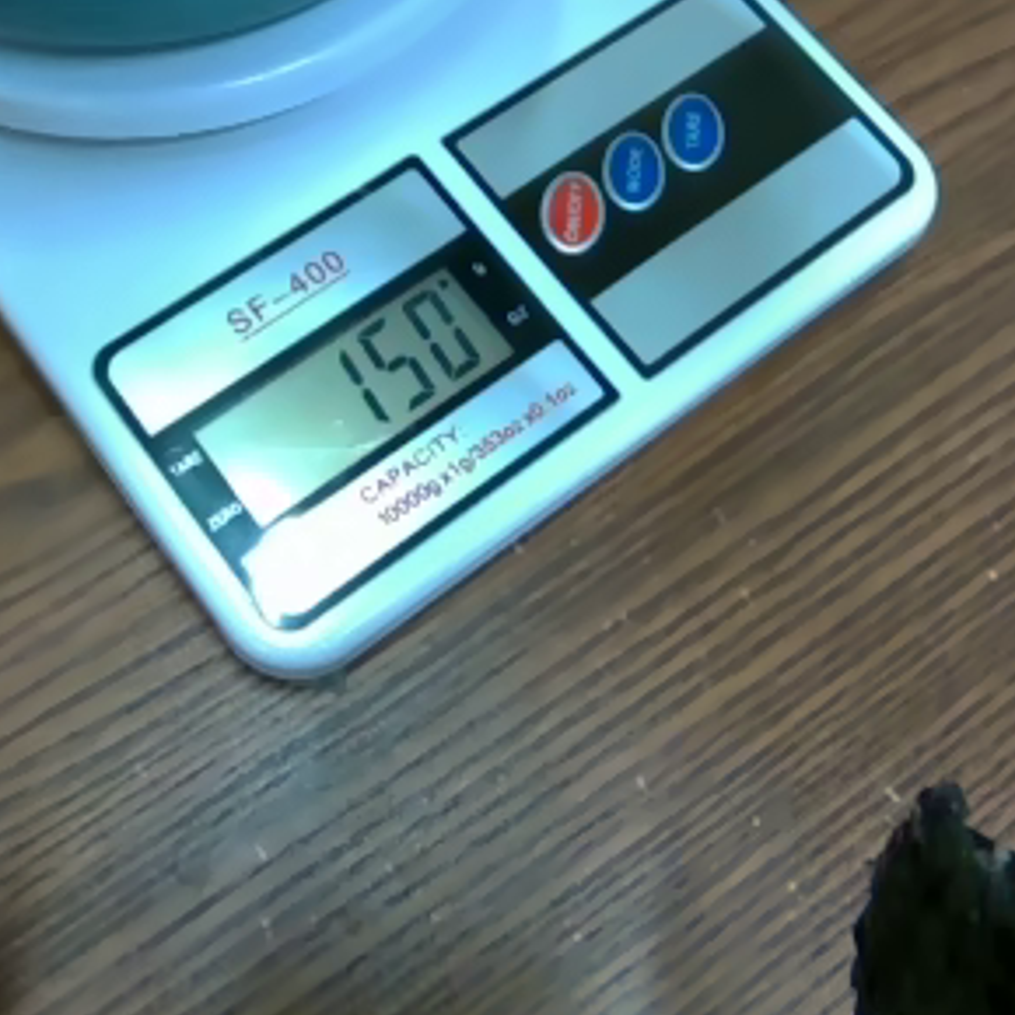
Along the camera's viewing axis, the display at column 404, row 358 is 18.5 cm out.
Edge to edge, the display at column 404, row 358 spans 2.0 cm.
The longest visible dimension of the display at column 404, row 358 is 5.0 cm.
